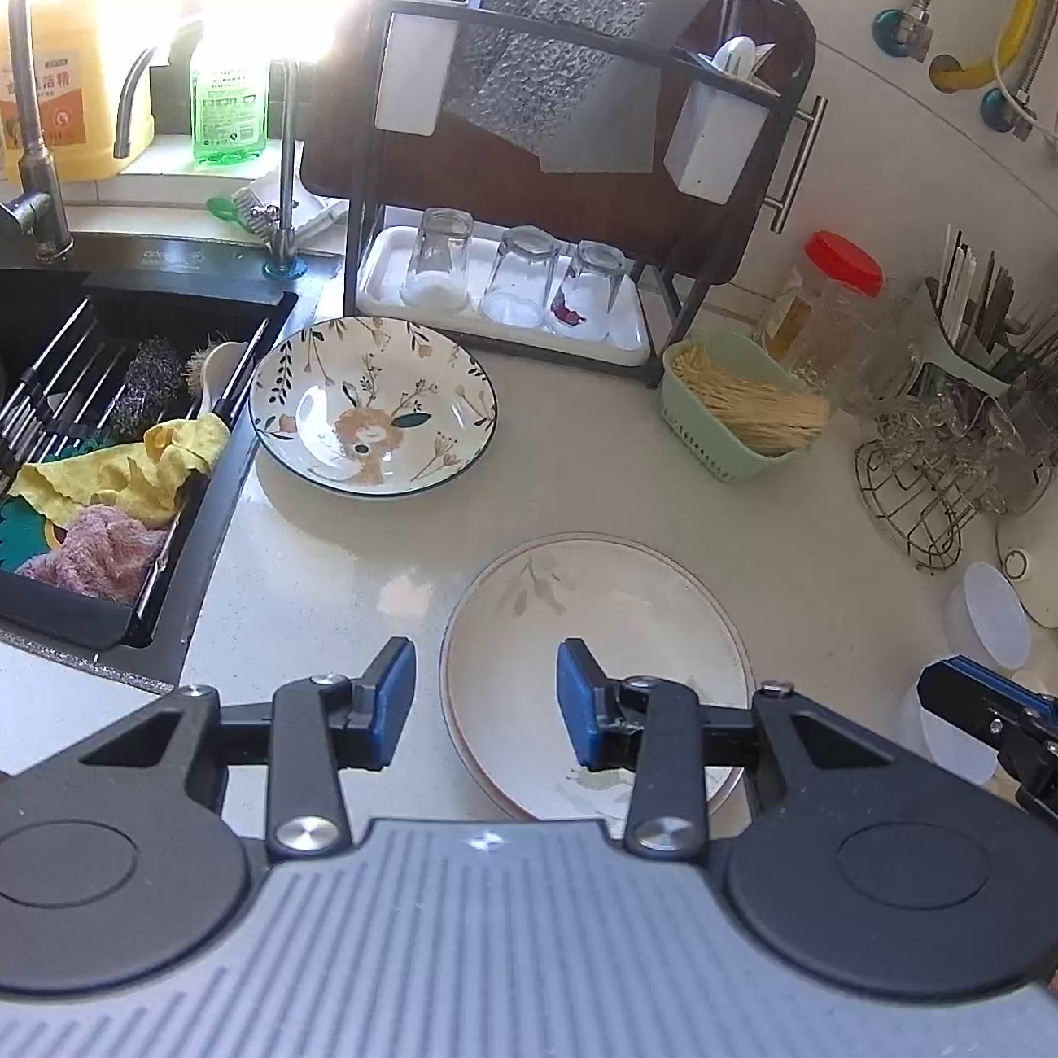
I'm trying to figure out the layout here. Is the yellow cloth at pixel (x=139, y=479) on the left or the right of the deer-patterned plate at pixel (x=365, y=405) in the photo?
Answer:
left
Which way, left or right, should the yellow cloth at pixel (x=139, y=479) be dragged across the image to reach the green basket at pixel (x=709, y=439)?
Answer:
right
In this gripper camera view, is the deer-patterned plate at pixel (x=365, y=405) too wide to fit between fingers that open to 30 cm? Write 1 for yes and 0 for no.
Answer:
0
